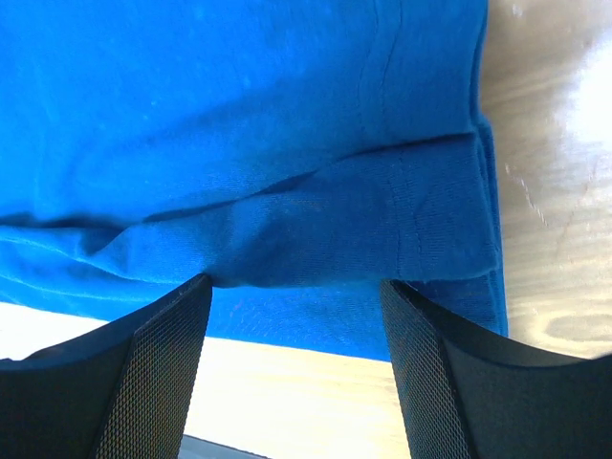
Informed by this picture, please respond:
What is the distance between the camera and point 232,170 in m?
0.141

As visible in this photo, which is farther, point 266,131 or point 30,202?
point 30,202

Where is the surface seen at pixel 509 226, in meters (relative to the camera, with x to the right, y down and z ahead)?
(0.062, -0.002, 0.116)

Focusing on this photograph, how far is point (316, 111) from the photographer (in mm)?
113

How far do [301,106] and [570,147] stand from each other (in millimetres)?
74

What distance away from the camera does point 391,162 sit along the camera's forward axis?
115mm

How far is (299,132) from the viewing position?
4.70 inches

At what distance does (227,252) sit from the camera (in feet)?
0.496

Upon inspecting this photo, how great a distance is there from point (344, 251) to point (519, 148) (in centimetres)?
6.2

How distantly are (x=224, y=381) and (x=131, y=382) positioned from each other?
21.6 cm

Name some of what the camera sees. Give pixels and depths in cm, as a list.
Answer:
- hem [405, 229]: 12.1 cm

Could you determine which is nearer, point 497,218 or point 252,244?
point 497,218

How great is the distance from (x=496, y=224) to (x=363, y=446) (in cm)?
21.3

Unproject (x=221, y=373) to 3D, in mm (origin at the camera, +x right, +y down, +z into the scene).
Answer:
(-65, 105, 276)

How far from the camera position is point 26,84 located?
156 millimetres

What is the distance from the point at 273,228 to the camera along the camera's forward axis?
0.142 metres

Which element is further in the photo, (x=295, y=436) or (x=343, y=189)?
(x=295, y=436)

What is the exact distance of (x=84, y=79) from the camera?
5.60 inches
